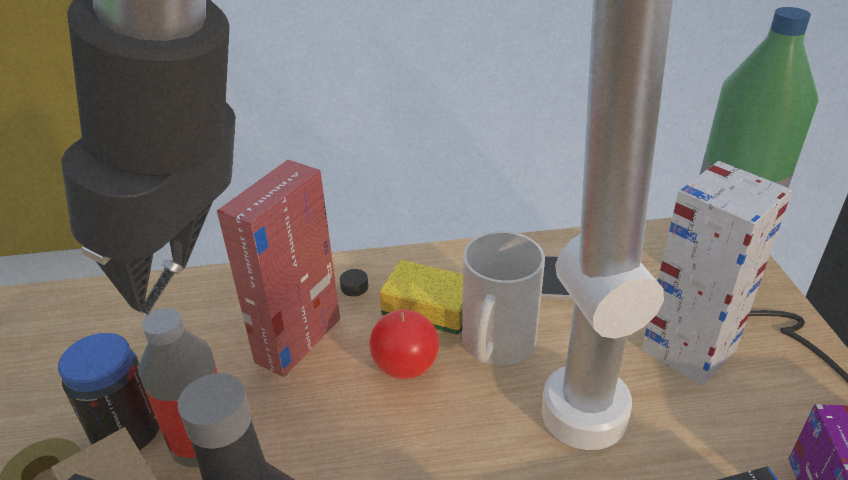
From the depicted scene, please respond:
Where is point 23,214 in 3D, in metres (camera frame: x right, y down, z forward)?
(-1.016, -0.065, 1.816)

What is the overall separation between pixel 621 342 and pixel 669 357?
0.157 m

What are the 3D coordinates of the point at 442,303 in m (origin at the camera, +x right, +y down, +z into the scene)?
(0.020, 0.067, 0.760)

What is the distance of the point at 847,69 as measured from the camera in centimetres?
265.0

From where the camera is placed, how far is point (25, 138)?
66.64 inches

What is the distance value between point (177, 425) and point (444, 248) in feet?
1.296

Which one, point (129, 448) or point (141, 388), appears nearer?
point (129, 448)

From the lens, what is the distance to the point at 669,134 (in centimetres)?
230.6

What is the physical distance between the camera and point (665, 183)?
208.4 cm

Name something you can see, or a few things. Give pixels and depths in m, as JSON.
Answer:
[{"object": "cap", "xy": [354, 282], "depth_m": 0.822}]

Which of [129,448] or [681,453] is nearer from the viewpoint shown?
[129,448]

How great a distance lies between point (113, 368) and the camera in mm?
603

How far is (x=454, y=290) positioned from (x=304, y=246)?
0.178 m

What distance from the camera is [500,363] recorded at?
73.5 centimetres

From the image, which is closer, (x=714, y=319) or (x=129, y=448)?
(x=129, y=448)

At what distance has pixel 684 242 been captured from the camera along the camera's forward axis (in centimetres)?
64.5

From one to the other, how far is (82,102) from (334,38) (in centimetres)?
279.2

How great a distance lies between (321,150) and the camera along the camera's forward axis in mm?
2279
